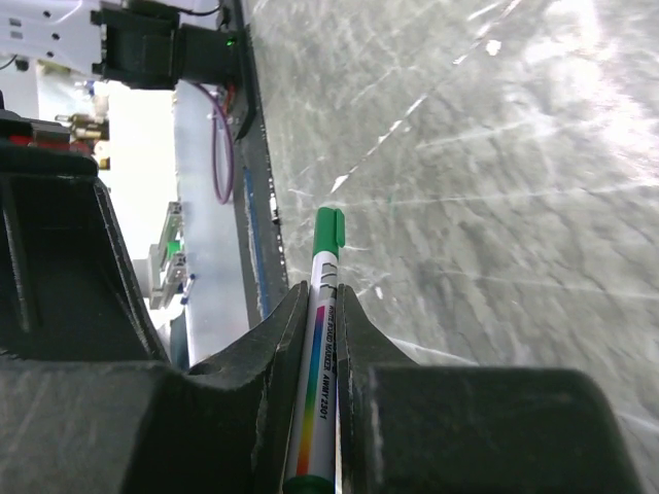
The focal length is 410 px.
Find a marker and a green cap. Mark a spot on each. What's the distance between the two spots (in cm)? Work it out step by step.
Marker: at (312, 447), depth ≈ 8.4 cm
Green cap: at (331, 220), depth ≈ 18.5 cm
Gap across the image ≈ 5.3 cm
Depth gap = 18.5 − 8.4 = 10.1 cm
Total distance = √(gap across the image² + depth gap²) = √(5.3² + 10.1²) = 11.4 cm
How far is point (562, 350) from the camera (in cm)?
14.7
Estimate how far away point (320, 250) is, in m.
0.165
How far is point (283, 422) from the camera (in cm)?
8.0
